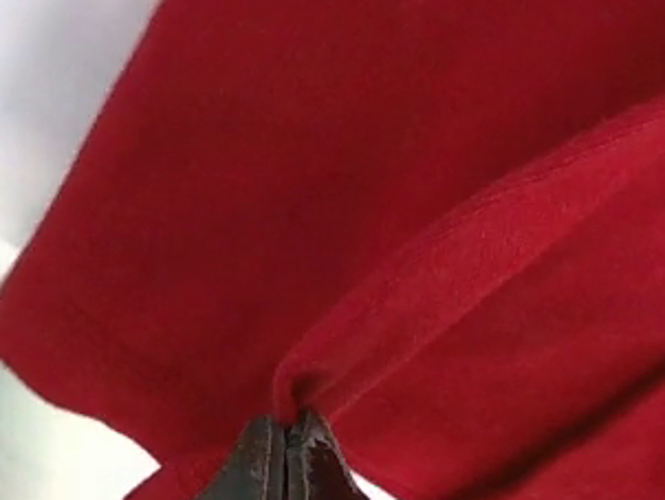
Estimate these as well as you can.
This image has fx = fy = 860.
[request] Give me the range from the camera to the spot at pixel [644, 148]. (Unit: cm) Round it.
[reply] Approx. 16 centimeters.
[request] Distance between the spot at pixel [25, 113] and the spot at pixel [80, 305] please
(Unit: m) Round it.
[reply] Approx. 0.05 meters.
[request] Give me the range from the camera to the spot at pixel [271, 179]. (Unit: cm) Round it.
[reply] Approx. 19 centimeters.
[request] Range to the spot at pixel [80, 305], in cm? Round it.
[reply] Approx. 21 centimeters.
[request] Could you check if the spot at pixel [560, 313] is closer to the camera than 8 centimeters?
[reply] No.
